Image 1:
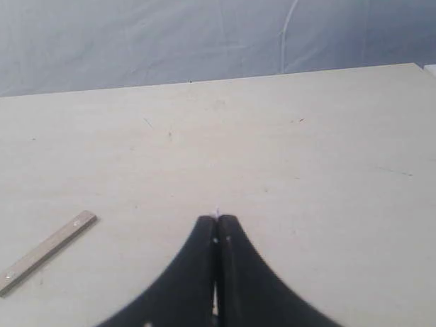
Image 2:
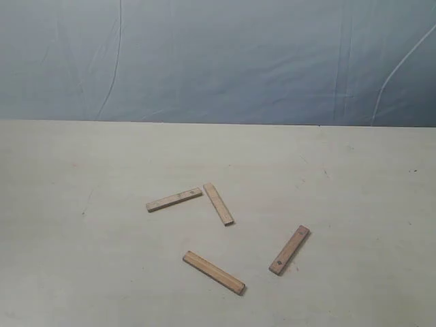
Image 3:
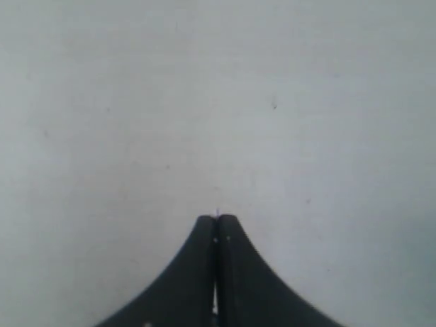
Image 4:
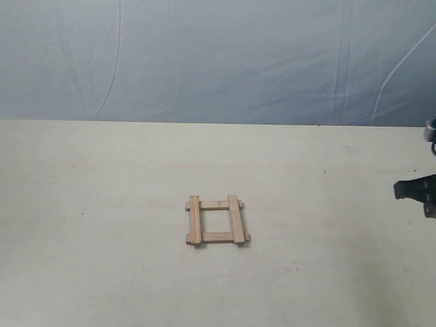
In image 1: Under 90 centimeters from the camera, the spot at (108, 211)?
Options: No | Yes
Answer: Yes
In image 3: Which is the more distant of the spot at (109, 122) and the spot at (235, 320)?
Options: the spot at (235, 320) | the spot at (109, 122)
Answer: the spot at (109, 122)
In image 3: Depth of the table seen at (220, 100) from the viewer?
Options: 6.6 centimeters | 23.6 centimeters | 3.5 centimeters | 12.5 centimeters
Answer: 23.6 centimeters
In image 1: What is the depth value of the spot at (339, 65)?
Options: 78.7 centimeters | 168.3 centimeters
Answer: 78.7 centimeters
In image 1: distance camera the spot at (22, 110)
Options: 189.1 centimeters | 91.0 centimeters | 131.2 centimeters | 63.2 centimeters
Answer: 63.2 centimeters
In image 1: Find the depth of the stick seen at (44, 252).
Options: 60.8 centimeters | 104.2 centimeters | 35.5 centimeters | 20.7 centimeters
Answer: 35.5 centimeters
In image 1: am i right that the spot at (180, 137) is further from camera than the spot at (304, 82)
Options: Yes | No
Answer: No
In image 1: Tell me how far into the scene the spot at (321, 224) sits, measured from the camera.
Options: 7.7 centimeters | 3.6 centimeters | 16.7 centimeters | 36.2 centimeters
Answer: 36.2 centimeters
